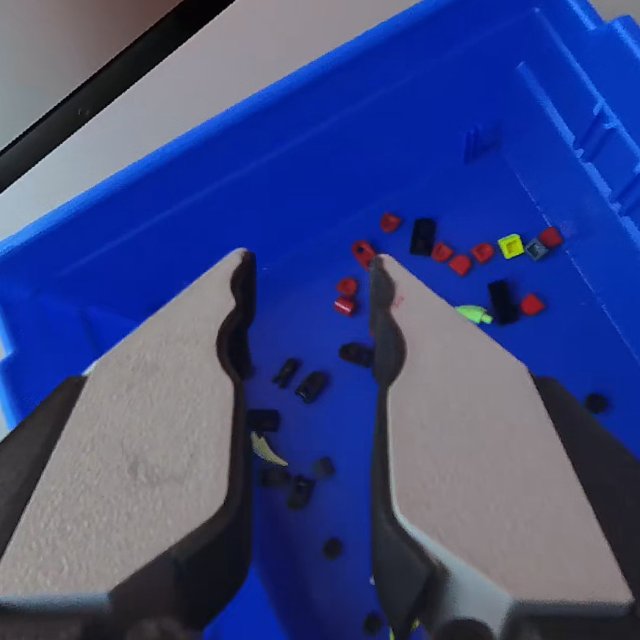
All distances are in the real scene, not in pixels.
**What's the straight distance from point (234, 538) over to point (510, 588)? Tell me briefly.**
Estimated: 33 mm.

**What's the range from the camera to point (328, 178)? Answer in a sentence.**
It's about 234 mm away.

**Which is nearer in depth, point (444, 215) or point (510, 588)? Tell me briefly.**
Closer: point (510, 588)

